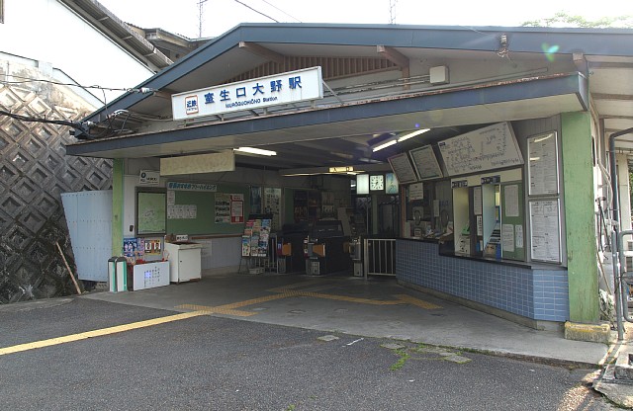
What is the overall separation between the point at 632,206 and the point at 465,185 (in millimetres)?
16850

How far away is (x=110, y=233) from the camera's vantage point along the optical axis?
36.8 feet

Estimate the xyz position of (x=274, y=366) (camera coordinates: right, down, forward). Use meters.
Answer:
(-0.48, 1.83, 5.08)

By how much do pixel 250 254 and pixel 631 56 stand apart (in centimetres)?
1063

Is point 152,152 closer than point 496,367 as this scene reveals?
No

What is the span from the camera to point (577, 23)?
57.7 feet

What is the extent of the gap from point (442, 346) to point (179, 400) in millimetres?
3312

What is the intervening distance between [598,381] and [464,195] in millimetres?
4720

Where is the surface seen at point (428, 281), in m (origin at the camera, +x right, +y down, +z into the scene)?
(2.33, 1.57, 9.23)

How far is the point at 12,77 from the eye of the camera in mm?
12961

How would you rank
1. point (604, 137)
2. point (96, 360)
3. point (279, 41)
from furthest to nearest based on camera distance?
point (604, 137), point (279, 41), point (96, 360)

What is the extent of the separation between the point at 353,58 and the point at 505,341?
5.12 metres

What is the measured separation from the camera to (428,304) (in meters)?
8.30

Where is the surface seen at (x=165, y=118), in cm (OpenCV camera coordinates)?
(-348, -202, 1028)

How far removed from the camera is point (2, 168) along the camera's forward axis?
11.8m

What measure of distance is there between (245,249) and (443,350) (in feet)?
29.0

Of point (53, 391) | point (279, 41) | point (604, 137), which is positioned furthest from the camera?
point (604, 137)

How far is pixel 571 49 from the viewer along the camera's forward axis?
5.29 metres

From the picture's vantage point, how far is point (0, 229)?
1148 centimetres

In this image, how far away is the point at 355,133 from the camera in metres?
7.52

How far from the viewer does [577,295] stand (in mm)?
5938

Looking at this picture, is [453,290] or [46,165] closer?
[453,290]

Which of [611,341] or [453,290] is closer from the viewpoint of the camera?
[611,341]
